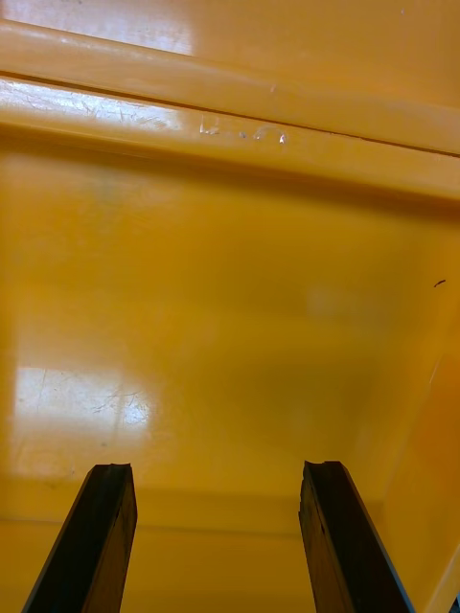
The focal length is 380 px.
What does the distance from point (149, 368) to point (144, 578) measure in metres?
0.16

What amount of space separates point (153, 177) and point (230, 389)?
0.457ft

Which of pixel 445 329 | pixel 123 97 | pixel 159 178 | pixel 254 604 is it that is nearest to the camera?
pixel 123 97

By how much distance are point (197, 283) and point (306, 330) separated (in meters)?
0.07

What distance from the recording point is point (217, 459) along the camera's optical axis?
267 mm

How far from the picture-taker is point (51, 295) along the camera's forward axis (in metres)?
0.22

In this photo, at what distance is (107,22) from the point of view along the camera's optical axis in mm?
174

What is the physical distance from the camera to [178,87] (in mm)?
130

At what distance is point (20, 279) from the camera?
8.46 inches

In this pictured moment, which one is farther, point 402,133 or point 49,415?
point 49,415

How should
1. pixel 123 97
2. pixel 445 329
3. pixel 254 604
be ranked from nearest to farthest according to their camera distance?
1. pixel 123 97
2. pixel 445 329
3. pixel 254 604

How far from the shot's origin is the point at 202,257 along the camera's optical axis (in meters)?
0.22

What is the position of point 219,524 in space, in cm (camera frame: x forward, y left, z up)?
(28.9, 0.1, -17.6)

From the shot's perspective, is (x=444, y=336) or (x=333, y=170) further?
(x=444, y=336)

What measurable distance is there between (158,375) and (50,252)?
0.10 metres

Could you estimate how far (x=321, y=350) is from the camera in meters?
0.24

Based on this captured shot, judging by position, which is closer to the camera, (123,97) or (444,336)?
(123,97)

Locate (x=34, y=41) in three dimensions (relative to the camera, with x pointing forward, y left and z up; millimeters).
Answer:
(123, 62, 85)

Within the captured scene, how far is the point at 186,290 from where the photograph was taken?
22.2 centimetres

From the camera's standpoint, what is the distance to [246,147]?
0.14 m

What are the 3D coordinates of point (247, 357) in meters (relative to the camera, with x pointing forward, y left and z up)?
(0.240, -0.017, -0.039)

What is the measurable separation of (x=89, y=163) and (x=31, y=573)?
0.28 metres

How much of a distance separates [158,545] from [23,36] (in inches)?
12.53
